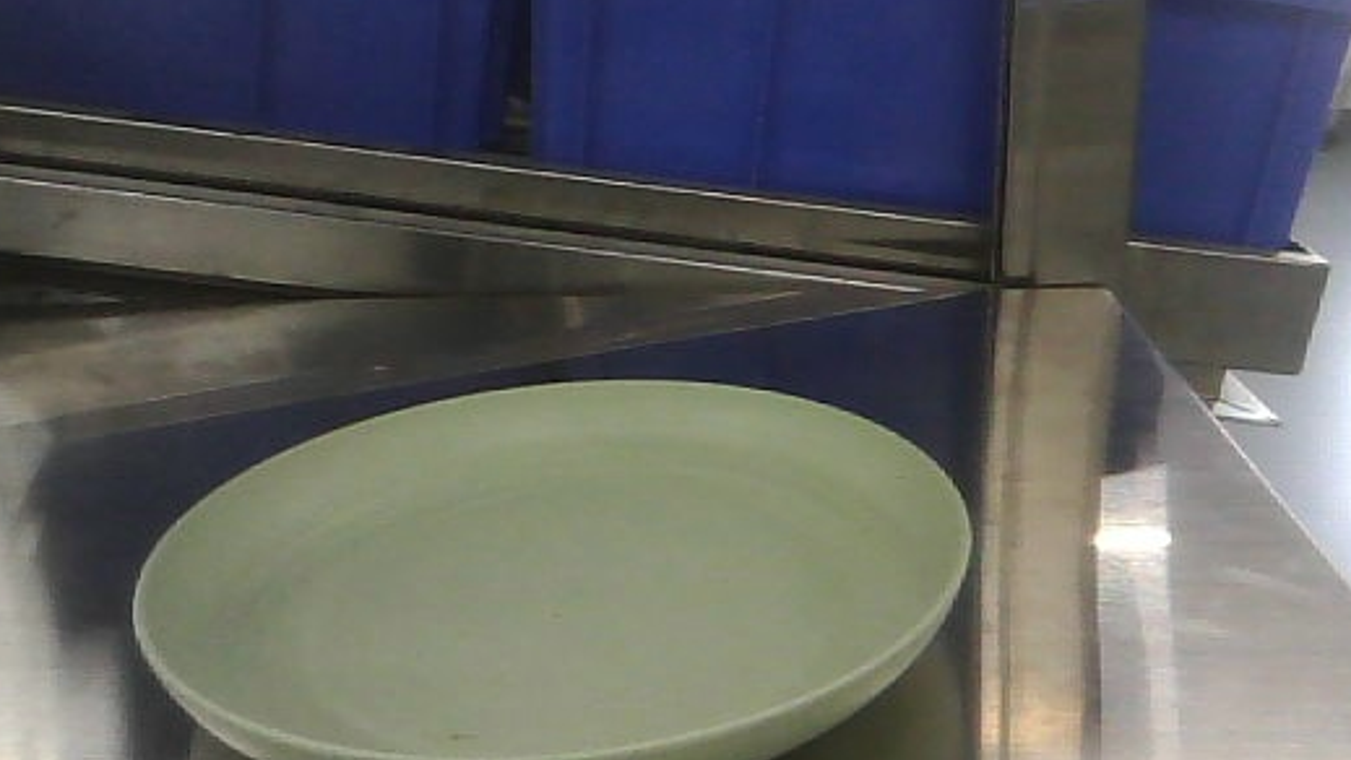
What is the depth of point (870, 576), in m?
0.381
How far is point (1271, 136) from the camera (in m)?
0.740
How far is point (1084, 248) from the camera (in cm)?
66.9
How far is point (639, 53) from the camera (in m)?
0.719
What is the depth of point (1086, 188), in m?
0.656
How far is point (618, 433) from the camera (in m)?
0.460
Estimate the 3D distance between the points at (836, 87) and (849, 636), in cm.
45.6
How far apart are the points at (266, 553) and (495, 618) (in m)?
0.078
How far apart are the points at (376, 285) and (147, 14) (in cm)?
23.1
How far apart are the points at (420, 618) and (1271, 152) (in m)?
0.585
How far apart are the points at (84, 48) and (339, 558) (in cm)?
52.9
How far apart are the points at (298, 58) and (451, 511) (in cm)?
46.6
